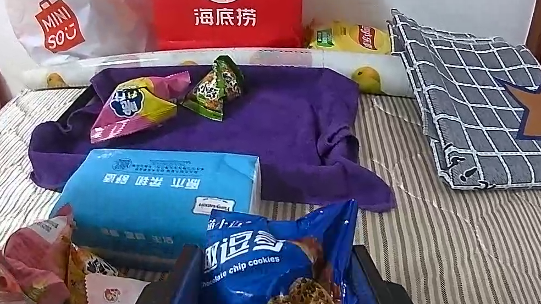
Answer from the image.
### A list sorted from nearest to farthest from the camera puts the blue chocolate chip cookie packet at (271, 277) before the green snack packet at (222, 83). Is that order wrong or correct?
correct

### Pushing the grey checked cloth at (469, 83) rightward: does that bring it nearer the image centre?
no

### Reading the picture as a north-up map, is the blue chocolate chip cookie packet at (271, 277) further south than the green snack packet at (222, 83)?
yes

### Relative to the grey checked cloth at (469, 83), is the camera's pointing error a rightward one?
no

